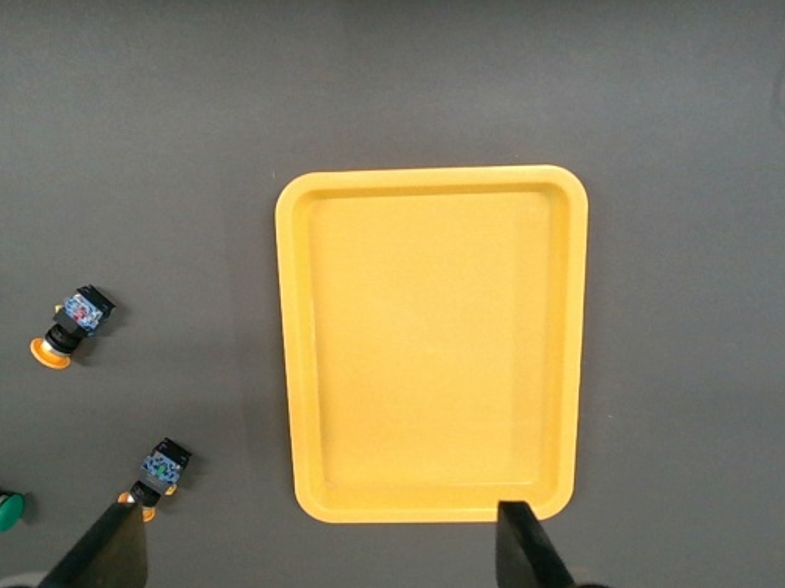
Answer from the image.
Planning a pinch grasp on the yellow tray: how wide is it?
About 268 mm across.
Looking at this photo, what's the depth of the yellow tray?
564 mm.
